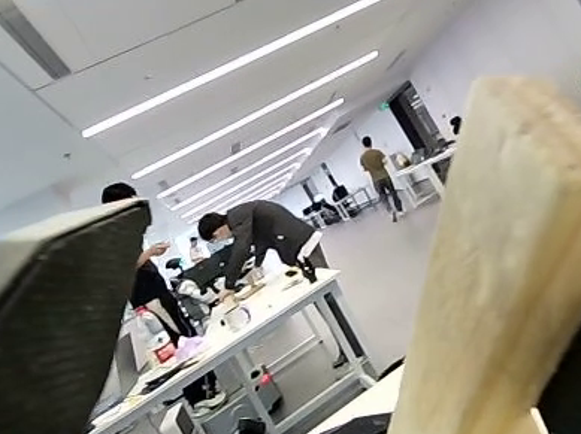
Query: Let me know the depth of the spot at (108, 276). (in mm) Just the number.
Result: 85
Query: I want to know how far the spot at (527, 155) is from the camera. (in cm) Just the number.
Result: 5.9
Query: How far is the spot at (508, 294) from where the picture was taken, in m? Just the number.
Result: 0.068
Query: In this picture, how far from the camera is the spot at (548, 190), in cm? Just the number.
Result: 5.5
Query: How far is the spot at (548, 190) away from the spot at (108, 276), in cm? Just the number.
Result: 7.3
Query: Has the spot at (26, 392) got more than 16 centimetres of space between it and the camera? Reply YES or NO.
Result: NO
